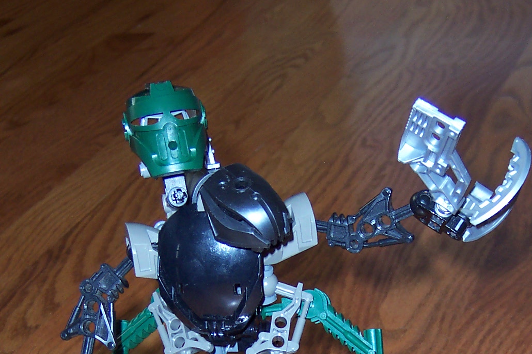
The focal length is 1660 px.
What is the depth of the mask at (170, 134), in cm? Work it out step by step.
Endpoints: (164, 81), (164, 177)
True span ≈ 3.5 cm
Apparent span = 177 − 81 = 96 px
Depth = focal length × true span ÷ apparent span = 1660 × 3.5 ÷ 96 = 60.5 cm
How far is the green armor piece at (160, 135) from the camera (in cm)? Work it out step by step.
Endpoints: (164, 81), (164, 177)
True span ≈ 3.5 cm
Apparent span = 177 − 81 = 96 px
Depth = focal length × true span ÷ apparent span = 1660 × 3.5 ÷ 96 = 60.5 cm
